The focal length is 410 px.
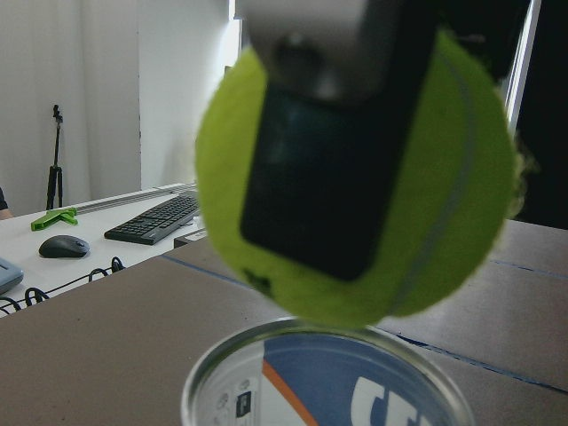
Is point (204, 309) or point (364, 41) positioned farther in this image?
point (204, 309)

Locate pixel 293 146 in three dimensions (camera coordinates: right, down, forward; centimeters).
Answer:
(0.2, -1.4, 8.4)

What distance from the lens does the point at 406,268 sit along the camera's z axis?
0.313 feet

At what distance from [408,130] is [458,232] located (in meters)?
0.03

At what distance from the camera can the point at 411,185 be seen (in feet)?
0.29

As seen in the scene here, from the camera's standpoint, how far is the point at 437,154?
0.282 ft

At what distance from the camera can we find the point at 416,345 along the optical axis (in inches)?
20.89

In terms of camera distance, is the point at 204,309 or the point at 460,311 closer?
the point at 204,309

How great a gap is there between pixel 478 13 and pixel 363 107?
7.1cm

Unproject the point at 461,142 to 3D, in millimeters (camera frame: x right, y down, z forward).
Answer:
(37, -15, 86)

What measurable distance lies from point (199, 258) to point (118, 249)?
0.37m

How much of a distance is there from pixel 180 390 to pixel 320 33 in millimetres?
424

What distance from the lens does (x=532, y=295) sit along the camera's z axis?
705mm

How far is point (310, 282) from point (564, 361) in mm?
578

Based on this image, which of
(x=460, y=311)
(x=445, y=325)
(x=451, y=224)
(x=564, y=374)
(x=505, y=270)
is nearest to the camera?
(x=451, y=224)

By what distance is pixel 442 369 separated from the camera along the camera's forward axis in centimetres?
48.3

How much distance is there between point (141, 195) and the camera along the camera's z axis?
149.6 cm

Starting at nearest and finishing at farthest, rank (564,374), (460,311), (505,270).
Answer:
(564,374) → (460,311) → (505,270)

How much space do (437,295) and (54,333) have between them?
520 mm

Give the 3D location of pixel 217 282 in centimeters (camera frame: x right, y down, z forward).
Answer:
(-10.6, 10.8, 66.1)

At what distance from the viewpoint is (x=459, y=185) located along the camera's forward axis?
0.09 meters

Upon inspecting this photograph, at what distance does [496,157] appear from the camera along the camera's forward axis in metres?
0.09

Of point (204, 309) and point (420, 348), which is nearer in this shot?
point (420, 348)
